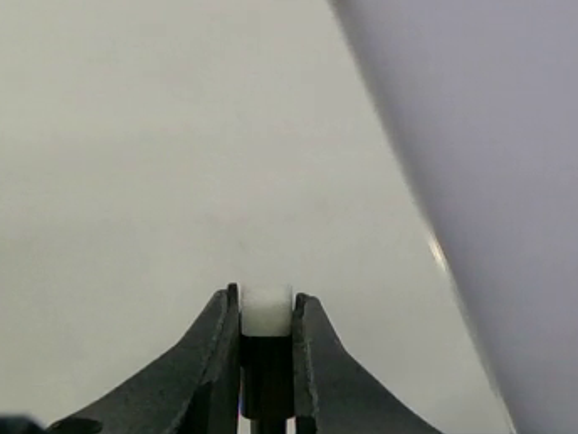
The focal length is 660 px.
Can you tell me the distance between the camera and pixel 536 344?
73.6cm

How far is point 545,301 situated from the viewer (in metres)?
0.724

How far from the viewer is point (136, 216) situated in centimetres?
52.3

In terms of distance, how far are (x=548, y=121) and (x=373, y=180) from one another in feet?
0.646

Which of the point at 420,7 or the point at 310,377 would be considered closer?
the point at 310,377

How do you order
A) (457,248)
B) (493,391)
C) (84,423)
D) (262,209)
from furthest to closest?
(457,248) → (493,391) → (262,209) → (84,423)

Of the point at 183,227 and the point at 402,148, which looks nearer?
the point at 183,227

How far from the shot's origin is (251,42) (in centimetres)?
70.5

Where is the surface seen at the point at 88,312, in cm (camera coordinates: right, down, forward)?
(-14.2, 6.7, 46.4)

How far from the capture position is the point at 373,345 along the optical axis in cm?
63.7

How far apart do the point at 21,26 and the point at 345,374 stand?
512 mm

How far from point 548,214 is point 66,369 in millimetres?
519

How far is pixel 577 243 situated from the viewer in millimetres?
691

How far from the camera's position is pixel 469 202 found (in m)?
0.772

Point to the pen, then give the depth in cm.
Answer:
[266,312], 13.9 cm

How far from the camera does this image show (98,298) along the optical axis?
473 mm

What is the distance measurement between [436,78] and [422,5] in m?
0.087

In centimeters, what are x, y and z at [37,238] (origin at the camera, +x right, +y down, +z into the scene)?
(-17.6, 1.5, 46.2)
